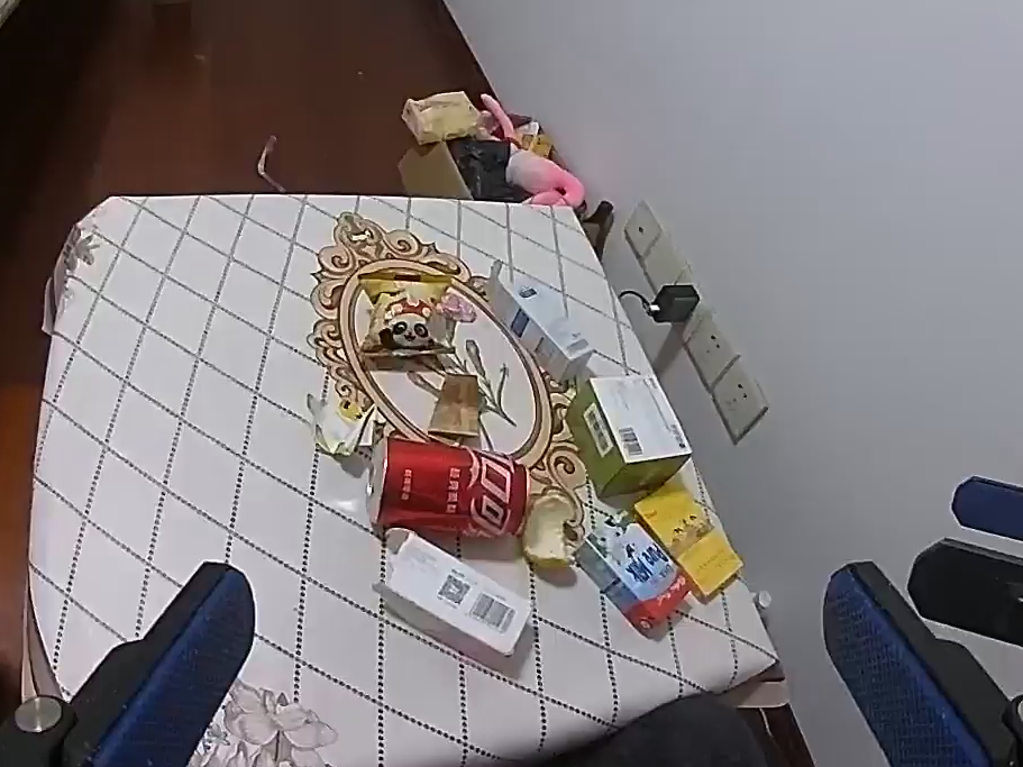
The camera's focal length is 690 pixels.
Tell me how long the white barcode box at pixel (428, 587) is, end to end. Spell it out. Answer: Eleven centimetres
Tell me how long the red can is, end to end. Spell it out. Answer: Eleven centimetres
Set the gripper width for the red can: how wide is it? Spell it out. Answer: Six centimetres
Set the gripper width for the green box at pixel (621, 420): how wide is it? Spell it out. Answer: Nine centimetres
